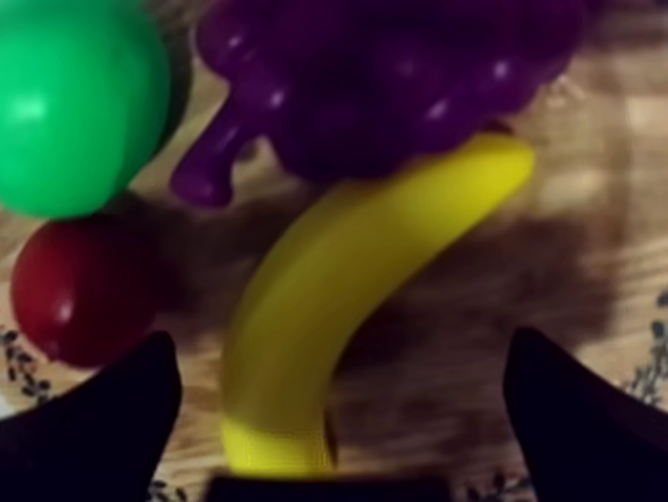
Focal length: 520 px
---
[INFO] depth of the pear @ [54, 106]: 9.8 centimetres
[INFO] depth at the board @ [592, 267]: 14.0 centimetres
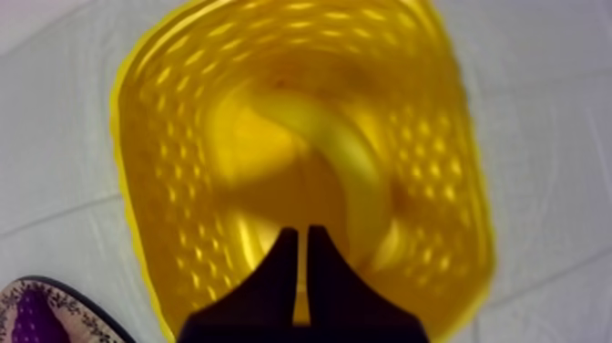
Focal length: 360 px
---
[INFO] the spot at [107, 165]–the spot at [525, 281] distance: 38.3 centimetres
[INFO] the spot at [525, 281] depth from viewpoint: 26.4 centimetres
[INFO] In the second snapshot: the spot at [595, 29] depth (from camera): 25.7 centimetres
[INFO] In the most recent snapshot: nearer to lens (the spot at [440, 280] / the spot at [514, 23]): the spot at [440, 280]
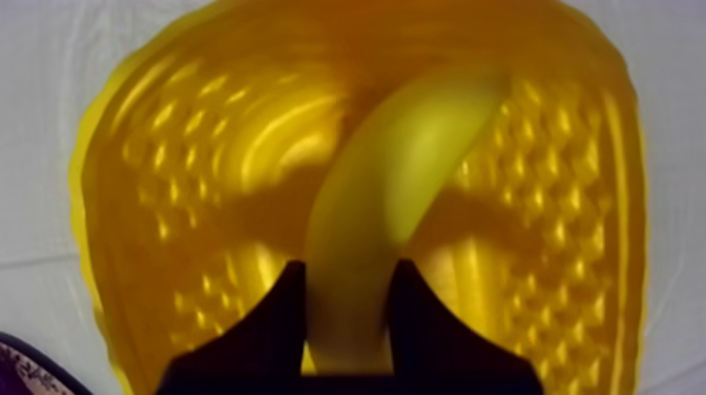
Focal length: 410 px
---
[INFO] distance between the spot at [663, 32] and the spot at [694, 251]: 15.5 centimetres
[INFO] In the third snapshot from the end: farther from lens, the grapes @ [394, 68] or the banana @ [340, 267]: the banana
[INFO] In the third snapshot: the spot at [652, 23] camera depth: 20.2 centimetres
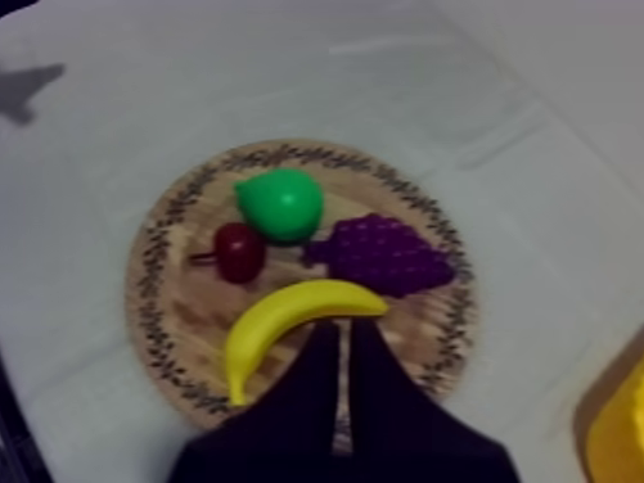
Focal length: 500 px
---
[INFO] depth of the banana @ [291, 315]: 37.8 centimetres
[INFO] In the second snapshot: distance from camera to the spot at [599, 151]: 26.0 centimetres
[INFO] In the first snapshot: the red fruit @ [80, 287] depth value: 12.8 centimetres
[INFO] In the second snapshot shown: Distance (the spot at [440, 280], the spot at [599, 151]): 23.2 centimetres
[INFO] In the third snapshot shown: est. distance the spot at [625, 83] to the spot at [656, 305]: 15.1 centimetres
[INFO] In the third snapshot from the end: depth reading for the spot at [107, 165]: 27.3 centimetres
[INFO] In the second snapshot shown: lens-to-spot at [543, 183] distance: 26.2 centimetres
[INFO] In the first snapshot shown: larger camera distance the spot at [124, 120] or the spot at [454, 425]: the spot at [454, 425]
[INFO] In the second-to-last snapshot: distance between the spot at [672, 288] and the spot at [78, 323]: 41.3 centimetres
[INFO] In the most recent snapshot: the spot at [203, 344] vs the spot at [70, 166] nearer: the spot at [203, 344]
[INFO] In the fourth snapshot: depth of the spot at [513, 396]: 39.7 centimetres
